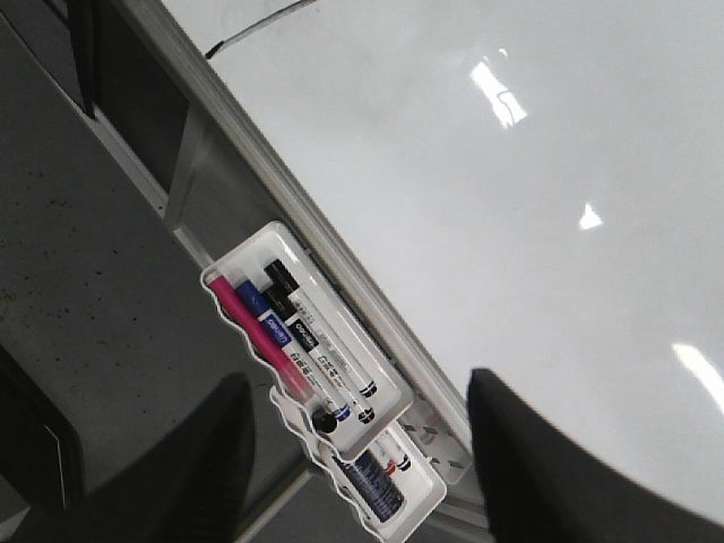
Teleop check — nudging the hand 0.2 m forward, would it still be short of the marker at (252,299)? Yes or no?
yes
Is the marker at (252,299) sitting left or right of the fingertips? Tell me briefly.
The answer is left.
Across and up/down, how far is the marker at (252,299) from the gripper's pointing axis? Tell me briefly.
Shift 0.090 m left and 0.120 m down.
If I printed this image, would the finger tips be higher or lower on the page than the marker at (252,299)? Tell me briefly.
The finger tips are lower in the image.
